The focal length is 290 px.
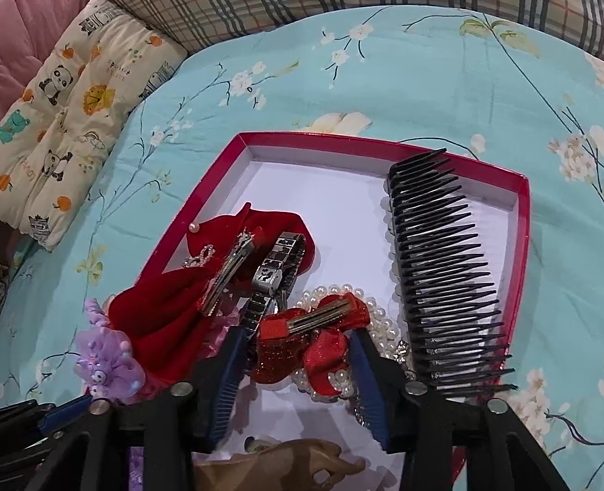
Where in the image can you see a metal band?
[275,275]

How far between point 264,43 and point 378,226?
0.290 meters

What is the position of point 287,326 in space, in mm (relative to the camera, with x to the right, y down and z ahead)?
(-7, 37, 128)

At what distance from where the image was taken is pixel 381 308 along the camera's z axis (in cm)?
13.7

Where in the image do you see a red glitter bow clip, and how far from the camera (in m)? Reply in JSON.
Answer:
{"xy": [313, 331], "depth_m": 0.125}

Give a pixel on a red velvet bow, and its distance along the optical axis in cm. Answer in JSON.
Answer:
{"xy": [167, 313], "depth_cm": 13.2}

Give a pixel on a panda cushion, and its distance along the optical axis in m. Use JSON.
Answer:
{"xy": [69, 110], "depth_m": 0.336}

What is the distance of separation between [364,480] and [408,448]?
0.229 ft

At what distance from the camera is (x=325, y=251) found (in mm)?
171

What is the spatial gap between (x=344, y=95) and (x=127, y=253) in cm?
24.1

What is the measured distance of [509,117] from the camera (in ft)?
0.513

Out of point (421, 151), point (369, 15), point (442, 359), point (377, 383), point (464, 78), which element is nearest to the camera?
point (377, 383)

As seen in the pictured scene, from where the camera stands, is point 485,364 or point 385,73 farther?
point 385,73

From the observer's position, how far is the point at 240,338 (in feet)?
0.351

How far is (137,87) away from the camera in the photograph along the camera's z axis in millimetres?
373

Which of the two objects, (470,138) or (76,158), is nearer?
(470,138)

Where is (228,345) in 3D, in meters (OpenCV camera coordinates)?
(-0.028, 0.038, 0.101)

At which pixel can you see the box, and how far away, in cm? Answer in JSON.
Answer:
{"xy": [205, 200], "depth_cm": 20.8}

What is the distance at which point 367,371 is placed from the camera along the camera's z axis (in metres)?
0.090

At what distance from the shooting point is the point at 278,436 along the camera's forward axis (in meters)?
0.125

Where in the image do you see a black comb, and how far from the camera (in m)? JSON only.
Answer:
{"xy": [443, 284], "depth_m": 0.125}

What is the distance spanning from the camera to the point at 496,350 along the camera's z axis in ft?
0.308

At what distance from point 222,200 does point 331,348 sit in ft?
0.491
